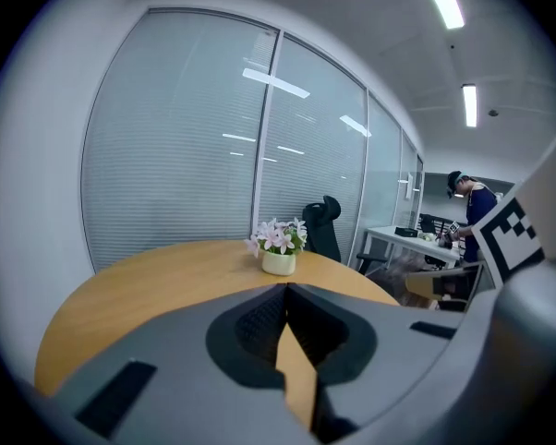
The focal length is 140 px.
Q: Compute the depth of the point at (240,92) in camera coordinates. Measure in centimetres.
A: Roughly 62.0 centimetres.
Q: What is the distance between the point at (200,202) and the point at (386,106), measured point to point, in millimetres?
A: The distance is about 2334 millimetres.
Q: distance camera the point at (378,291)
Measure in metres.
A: Estimated at 0.389 metres.
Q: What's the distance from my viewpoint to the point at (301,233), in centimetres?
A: Maybe 49.5 centimetres.
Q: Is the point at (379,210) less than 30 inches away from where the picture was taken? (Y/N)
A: N
